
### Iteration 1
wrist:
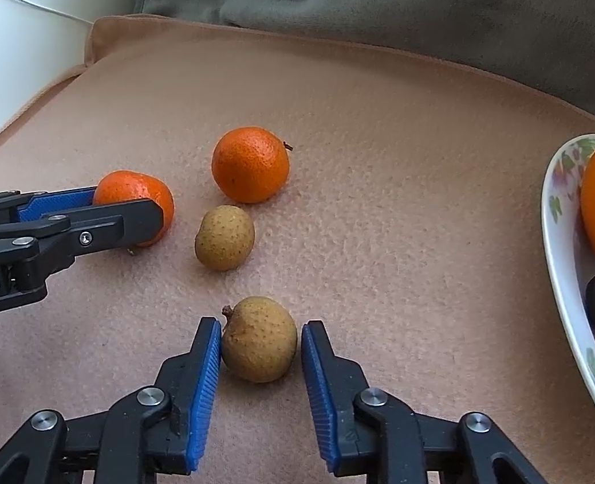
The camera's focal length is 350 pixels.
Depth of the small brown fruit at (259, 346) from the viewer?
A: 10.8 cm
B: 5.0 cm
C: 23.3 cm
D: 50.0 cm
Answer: A
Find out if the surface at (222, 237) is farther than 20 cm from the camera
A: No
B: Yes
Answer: A
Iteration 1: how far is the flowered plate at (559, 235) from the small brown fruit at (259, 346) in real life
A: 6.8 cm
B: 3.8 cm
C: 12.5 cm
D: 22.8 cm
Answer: C
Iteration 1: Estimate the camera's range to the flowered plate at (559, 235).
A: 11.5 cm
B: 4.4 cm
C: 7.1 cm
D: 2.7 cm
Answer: A

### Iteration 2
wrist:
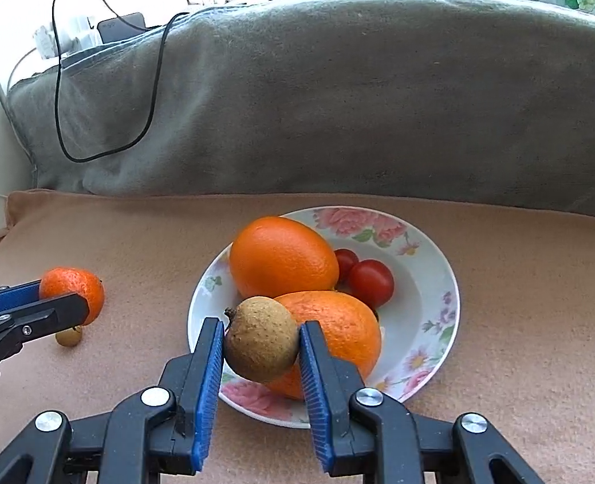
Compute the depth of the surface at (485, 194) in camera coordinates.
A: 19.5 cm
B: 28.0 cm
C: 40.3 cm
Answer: B
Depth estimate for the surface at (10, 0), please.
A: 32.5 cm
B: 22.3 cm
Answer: A
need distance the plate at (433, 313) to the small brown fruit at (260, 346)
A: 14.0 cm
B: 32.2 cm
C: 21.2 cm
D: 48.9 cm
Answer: A
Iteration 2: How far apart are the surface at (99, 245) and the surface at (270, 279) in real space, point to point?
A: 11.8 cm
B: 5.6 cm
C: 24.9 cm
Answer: C
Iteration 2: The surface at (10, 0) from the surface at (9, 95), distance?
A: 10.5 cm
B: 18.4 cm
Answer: B

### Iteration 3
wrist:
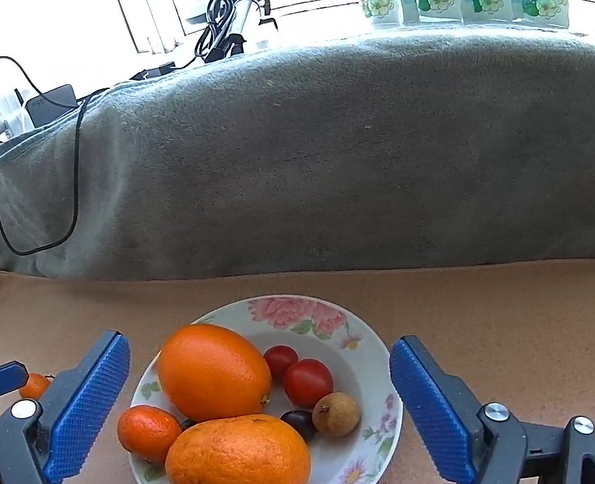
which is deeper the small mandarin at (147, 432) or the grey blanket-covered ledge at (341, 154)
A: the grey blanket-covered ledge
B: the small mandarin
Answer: A

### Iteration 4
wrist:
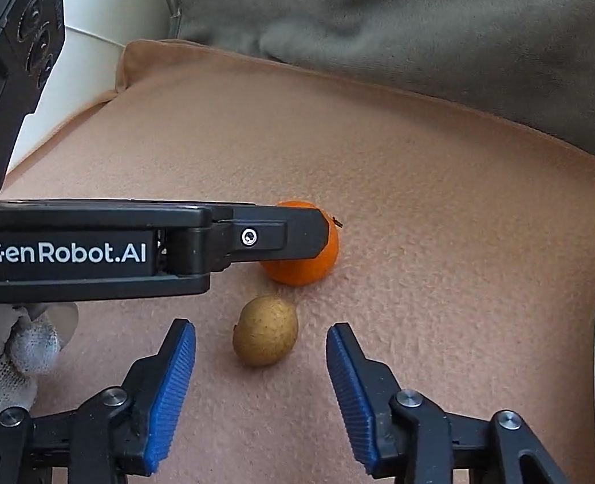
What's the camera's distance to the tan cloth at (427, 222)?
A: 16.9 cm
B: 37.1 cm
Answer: A
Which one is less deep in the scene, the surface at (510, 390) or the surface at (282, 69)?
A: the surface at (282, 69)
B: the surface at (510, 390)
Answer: B
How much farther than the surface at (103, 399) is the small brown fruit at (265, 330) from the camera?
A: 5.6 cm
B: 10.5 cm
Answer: A
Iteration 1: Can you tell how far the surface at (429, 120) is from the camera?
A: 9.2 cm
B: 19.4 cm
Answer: B

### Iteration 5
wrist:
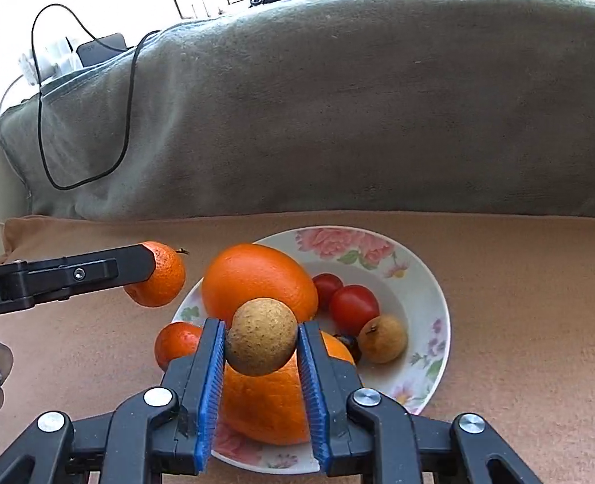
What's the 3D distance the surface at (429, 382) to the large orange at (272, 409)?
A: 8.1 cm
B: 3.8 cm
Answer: A
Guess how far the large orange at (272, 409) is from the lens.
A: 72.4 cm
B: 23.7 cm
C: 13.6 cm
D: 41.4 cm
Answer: C
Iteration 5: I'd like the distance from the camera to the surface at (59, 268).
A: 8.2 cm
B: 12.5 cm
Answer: B
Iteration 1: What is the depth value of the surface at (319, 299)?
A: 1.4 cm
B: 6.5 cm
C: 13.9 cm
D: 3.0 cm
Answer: C
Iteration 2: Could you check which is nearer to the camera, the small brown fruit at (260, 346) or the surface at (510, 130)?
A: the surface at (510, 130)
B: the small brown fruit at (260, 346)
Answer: B
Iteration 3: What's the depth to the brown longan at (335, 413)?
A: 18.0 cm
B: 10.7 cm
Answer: A
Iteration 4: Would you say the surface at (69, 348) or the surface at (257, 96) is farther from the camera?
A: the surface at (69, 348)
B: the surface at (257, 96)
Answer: B
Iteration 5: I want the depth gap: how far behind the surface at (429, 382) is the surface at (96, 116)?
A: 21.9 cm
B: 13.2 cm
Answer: B
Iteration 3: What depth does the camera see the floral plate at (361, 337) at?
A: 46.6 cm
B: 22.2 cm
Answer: B
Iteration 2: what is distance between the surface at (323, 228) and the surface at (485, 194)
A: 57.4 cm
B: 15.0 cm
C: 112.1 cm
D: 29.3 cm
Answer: B
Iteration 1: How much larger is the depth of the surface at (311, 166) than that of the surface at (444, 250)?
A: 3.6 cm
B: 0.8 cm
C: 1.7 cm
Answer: A
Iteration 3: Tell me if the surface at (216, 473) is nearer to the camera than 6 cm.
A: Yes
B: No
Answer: B
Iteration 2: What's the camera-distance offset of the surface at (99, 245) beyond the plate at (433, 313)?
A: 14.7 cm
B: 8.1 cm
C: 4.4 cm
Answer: A
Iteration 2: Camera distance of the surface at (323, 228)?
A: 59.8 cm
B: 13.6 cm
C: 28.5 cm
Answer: C
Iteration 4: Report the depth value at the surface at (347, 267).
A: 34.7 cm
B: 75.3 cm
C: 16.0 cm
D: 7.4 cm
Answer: C
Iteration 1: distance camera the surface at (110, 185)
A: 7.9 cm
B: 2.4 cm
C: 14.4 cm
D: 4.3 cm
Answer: C
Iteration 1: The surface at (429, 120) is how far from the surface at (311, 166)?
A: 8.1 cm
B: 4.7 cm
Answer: A
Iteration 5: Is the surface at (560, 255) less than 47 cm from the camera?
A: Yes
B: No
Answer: A
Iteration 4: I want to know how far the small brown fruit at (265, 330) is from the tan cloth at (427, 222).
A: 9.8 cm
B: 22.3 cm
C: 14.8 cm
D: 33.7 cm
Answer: A
